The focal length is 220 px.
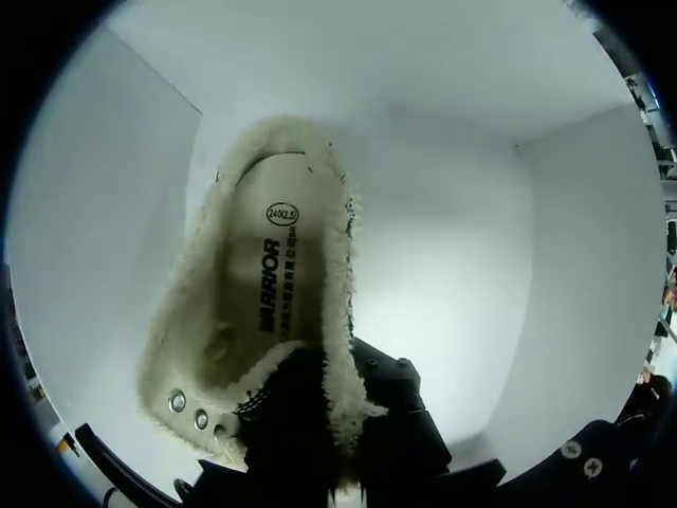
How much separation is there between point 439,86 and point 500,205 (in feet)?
0.365

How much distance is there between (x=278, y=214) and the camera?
4.53 inches

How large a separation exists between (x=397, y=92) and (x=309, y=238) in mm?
128

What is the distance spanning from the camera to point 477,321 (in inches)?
6.05

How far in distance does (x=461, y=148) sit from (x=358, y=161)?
0.268ft

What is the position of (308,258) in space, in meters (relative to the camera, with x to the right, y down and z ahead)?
(-0.022, -0.002, 0.119)

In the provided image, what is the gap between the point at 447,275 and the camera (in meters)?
0.146

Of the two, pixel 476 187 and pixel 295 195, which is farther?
pixel 476 187

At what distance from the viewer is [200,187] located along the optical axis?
0.124 metres

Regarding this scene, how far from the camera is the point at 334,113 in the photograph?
126 millimetres

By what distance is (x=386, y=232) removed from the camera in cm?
13.9

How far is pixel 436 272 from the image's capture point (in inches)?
5.72

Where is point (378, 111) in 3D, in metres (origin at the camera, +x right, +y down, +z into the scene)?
(0.020, -0.105, 0.128)

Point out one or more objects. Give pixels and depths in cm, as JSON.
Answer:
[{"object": "shoe", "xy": [264, 307], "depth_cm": 12.0}]

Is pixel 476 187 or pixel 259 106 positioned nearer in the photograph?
pixel 259 106

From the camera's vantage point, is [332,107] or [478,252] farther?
[478,252]

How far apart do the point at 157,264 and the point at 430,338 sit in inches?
7.73

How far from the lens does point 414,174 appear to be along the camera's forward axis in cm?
13.6
